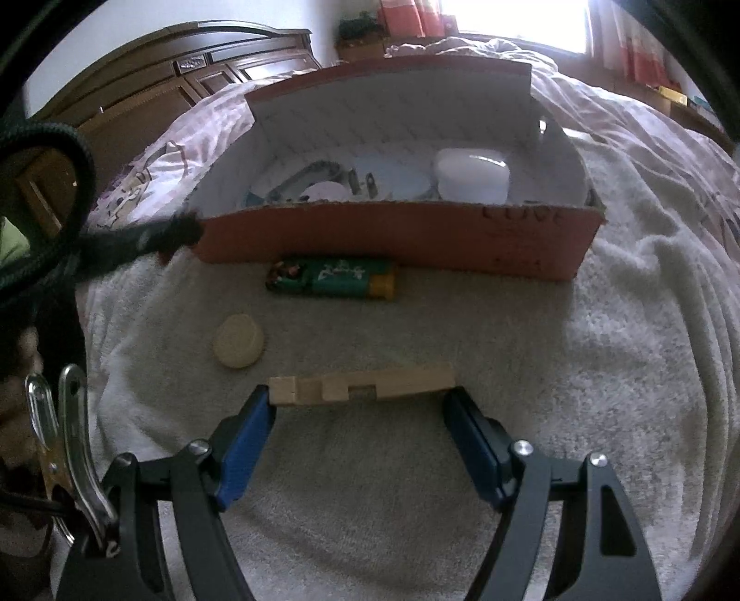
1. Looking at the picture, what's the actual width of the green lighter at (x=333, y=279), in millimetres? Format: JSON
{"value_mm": 24}
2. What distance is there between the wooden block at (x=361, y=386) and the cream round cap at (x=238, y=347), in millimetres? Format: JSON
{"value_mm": 76}
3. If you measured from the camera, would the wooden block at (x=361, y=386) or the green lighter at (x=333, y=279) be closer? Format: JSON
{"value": "wooden block"}
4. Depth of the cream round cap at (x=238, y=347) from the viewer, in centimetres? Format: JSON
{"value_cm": 15}
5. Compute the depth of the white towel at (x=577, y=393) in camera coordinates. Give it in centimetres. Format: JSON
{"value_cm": 10}
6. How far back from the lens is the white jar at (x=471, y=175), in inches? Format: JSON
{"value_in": 5}
